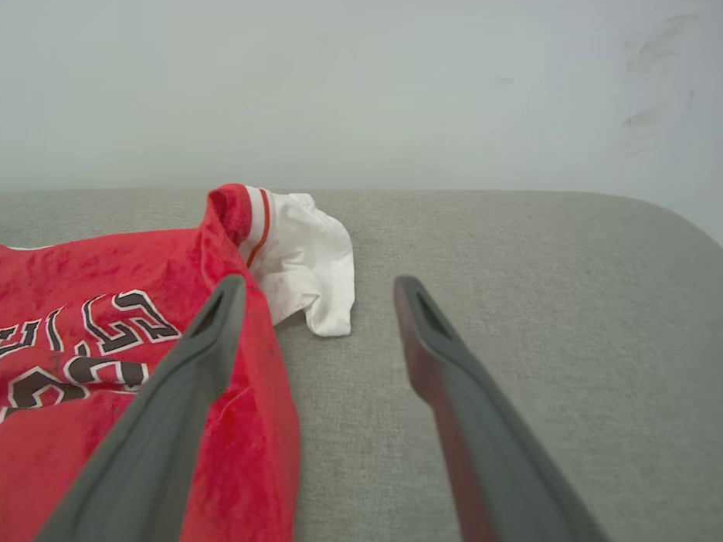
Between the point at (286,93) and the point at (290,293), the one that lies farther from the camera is the point at (286,93).
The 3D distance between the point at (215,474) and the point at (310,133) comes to 0.463 metres.
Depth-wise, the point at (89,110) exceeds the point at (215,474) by 0.324 metres.
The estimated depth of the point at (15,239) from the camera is 0.316 metres.
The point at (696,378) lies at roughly 0.246 metres from the camera.
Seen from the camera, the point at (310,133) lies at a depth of 0.531 metres.
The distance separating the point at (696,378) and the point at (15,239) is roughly 0.544 metres.
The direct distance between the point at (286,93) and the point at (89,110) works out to 0.296 metres.
